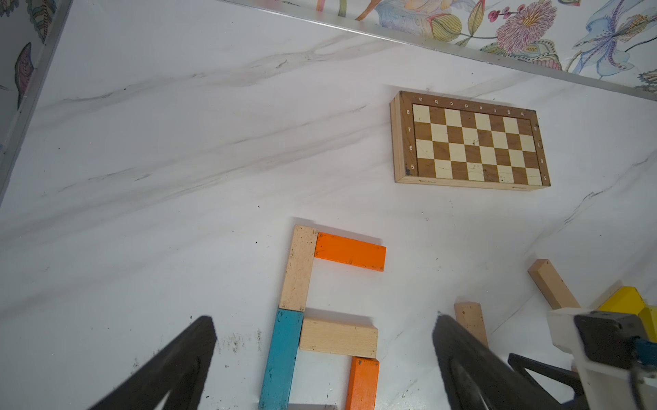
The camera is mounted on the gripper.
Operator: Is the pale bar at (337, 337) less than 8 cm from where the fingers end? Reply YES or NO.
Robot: NO
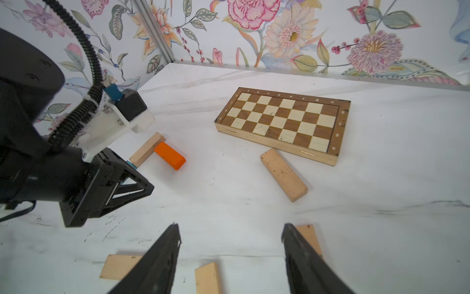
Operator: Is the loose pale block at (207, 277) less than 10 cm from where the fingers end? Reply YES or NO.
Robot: NO
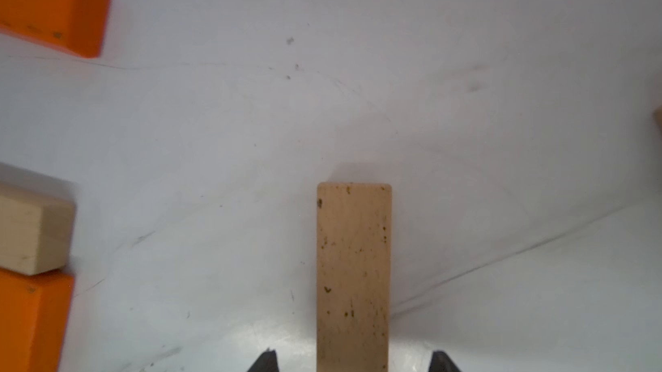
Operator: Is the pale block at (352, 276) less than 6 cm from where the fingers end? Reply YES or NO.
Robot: YES
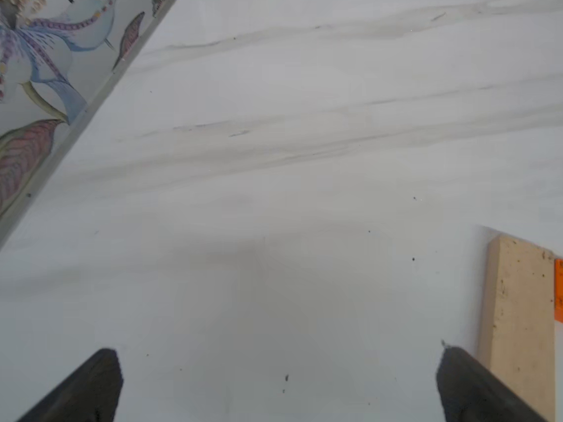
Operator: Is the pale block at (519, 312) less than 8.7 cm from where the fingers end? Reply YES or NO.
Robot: NO
